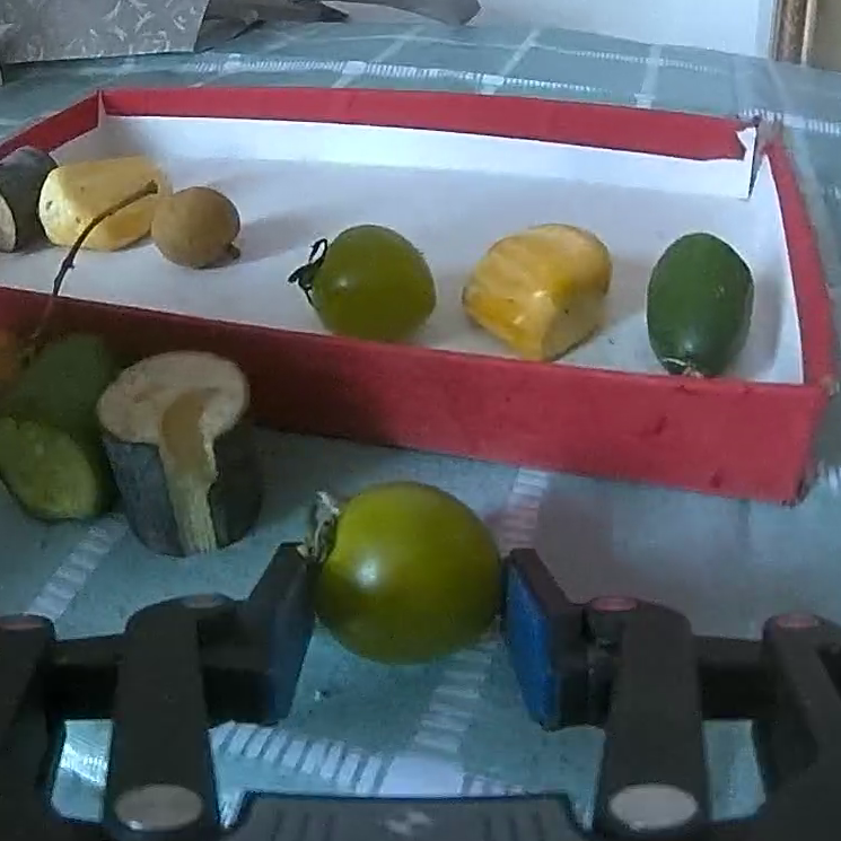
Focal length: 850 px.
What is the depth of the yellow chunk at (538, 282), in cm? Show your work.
Real span ≈ 4.0 cm
Edge pixels: (490, 248), (600, 325)
Span in the image = √((600 - 490)² + (325 - 248)²) = 134 px
Distance = focal length × real span / span in the image = 850 × 4.0 / 134 = 25.4 cm
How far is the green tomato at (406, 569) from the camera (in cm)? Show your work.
Real span ≈ 3.0 cm
Edge pixels: (399, 482), (414, 663)
Span in the image = √((414 - 399)² + (663 - 482)²) = 182 px
Distance = focal length × real span / span in the image = 850 × 3.0 / 182 = 14.0 cm
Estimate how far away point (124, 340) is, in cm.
21.3
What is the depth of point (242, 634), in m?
0.10
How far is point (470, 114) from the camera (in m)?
0.35
